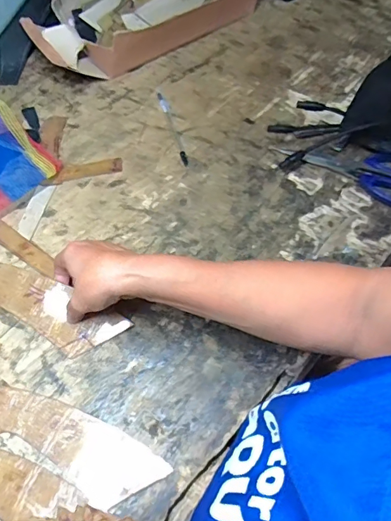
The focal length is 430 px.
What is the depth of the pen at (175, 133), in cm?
59.2
